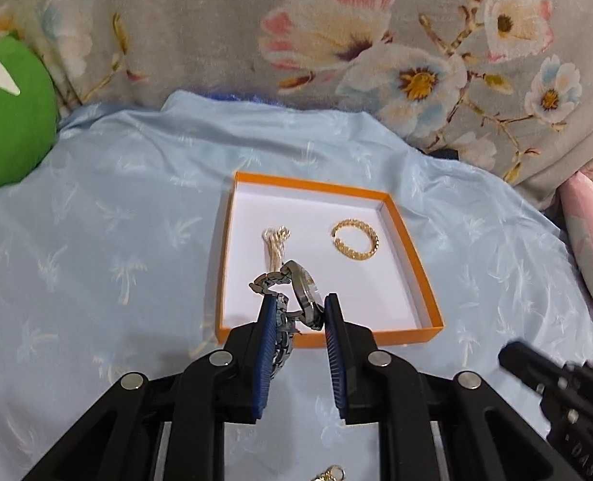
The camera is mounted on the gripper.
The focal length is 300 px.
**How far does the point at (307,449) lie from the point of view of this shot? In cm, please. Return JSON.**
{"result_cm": 18.1}

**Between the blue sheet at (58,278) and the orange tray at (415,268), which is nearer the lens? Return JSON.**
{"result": "blue sheet"}

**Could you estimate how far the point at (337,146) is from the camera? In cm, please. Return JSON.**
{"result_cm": 42.3}

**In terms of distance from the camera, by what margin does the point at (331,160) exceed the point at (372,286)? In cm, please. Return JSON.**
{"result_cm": 9.8}

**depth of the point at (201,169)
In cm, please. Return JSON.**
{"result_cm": 37.1}

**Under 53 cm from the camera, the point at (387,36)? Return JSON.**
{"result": true}

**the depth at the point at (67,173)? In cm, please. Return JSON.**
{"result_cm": 29.2}

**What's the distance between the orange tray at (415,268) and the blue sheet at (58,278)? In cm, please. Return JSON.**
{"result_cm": 37.5}

